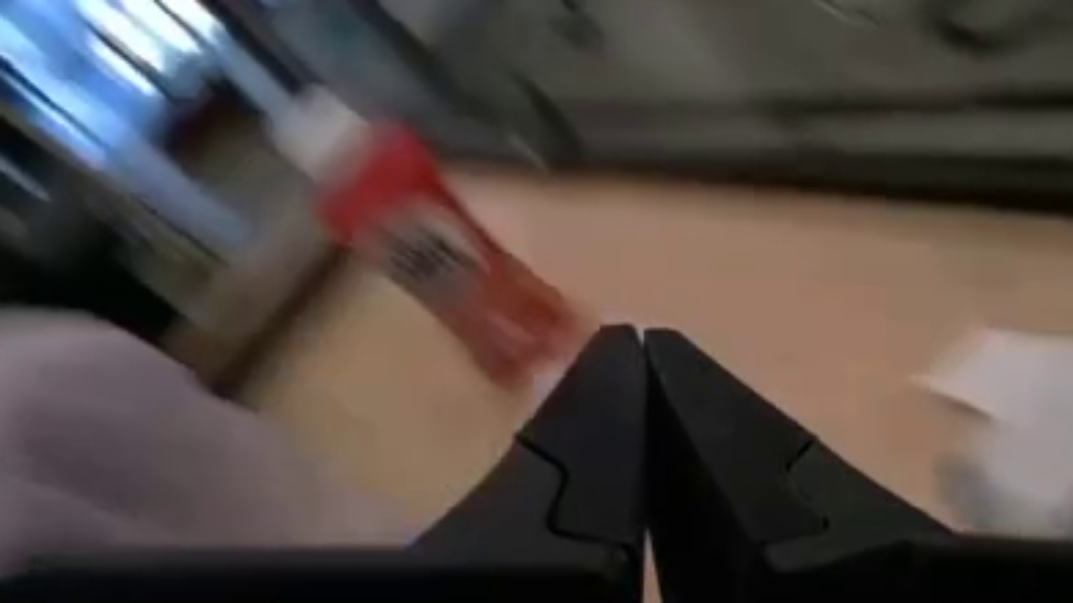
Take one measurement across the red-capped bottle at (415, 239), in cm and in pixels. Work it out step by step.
Physical size: about 5.8 cm
Edge pixels: (382, 271), (459, 200)
Size in the image = sqrt((459 - 382)^2 + (271 - 200)^2) = 105 px
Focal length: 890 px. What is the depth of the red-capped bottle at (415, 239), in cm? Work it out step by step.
Depth = focal length * physical size / size in the image = 890 * 5.8 / 105 = 49.2 cm
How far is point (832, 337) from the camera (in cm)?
43.3
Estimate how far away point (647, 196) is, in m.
0.618
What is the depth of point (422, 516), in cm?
50.0
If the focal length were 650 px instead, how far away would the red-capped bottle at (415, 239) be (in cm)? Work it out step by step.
Depth = focal length * physical size / size in the image = 650 * 5.8 / 105 = 35.9 cm
